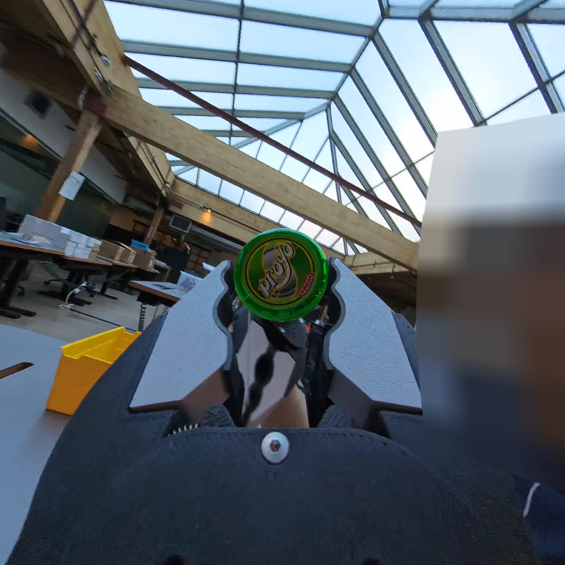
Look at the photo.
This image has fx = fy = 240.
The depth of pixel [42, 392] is 40.8 cm.
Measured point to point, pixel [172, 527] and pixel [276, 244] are 12.0 cm apart.
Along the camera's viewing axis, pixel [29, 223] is 246.6 cm out.
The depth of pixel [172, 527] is 4.0 cm.
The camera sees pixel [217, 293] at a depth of 10.4 cm.
